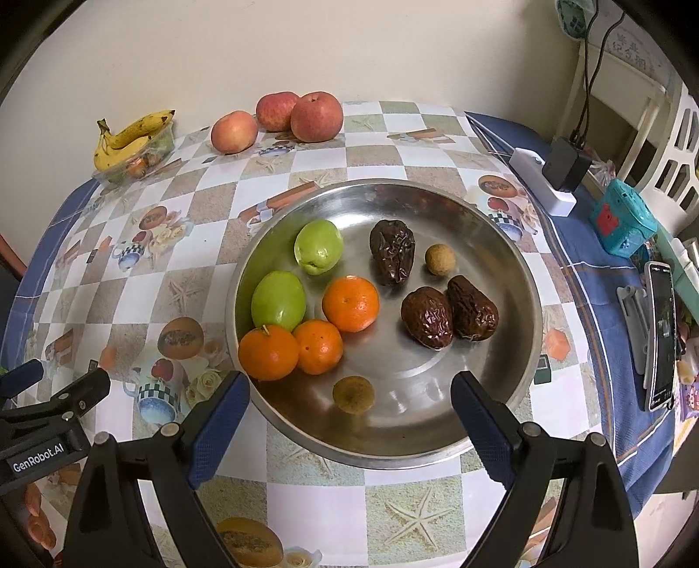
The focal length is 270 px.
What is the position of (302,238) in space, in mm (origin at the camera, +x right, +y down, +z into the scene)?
(-35, -49, 205)

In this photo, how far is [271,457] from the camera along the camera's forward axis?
15.6cm

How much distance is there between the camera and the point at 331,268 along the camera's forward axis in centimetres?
21.1

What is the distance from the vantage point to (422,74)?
350 mm

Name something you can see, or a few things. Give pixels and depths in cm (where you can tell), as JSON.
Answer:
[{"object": "stand", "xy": [635, 327]}, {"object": "black plug", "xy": [550, 174], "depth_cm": 24.1}, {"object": "teal toy", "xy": [622, 225]}, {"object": "steel bowl", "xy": [494, 227], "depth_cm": 20.3}]

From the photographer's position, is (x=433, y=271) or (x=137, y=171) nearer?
(x=433, y=271)

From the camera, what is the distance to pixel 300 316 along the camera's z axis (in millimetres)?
184

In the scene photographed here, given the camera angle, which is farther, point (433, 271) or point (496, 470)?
point (433, 271)

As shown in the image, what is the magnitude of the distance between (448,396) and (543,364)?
0.301ft

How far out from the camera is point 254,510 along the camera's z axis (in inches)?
5.32

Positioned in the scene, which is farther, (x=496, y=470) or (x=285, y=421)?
(x=285, y=421)

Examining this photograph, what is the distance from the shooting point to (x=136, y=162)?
32.3 cm

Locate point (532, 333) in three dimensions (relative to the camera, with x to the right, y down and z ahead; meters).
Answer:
(0.131, 0.024, 0.157)

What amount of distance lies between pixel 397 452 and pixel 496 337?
0.386 feet

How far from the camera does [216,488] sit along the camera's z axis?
0.465 ft

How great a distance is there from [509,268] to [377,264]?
0.112 m

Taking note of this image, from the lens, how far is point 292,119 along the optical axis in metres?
0.307

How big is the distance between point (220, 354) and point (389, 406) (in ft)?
0.444
